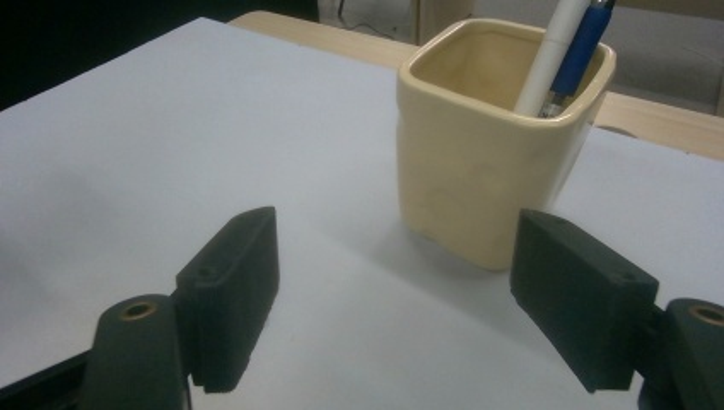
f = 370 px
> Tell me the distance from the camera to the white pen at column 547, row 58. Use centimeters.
17.7
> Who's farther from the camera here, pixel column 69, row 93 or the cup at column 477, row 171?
pixel column 69, row 93
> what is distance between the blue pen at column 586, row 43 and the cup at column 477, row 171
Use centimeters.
7.9
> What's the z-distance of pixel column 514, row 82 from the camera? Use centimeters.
21.5
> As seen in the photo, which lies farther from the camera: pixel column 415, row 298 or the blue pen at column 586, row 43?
pixel column 415, row 298
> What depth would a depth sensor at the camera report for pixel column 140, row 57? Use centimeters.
46.3
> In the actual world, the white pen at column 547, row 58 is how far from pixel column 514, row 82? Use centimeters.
3.9
